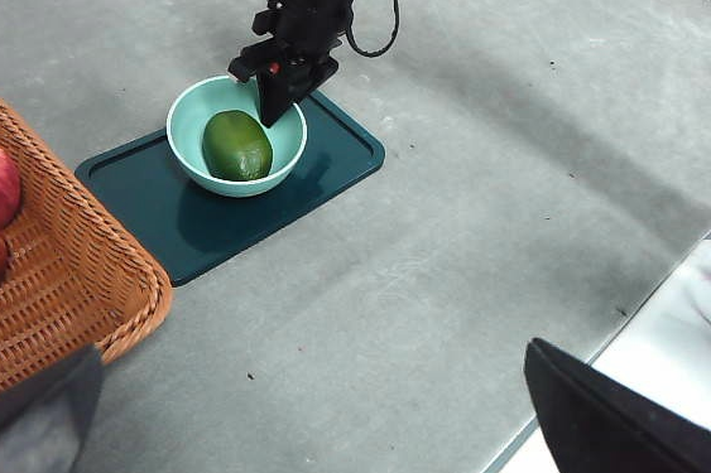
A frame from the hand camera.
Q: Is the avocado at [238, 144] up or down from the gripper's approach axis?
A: Move the gripper down.
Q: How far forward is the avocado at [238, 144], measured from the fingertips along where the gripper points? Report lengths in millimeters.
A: Roughly 381 mm ahead of the tips.
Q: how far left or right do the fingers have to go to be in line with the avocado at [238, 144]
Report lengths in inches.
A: Should be 2.7 in to the left.
